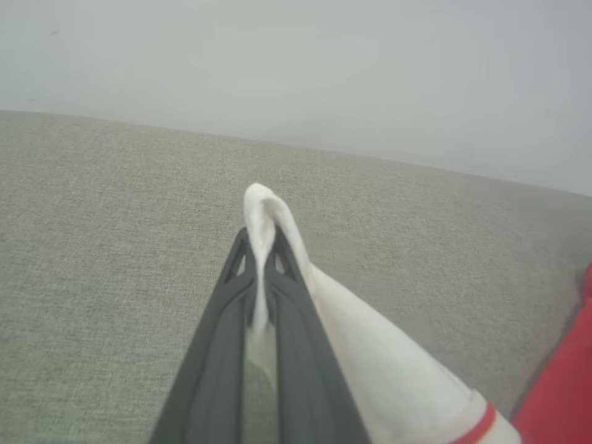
Tell me the distance from the viewpoint to the spot at (x=179, y=283). In inches, please. No need to be exact. Format: JSON
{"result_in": 7}

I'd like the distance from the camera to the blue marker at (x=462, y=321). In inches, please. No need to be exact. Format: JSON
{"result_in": null}

Relative to the camera, is the pale wall at (x=314, y=62) nearer than the spot at (x=512, y=220)? Format: JSON
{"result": false}

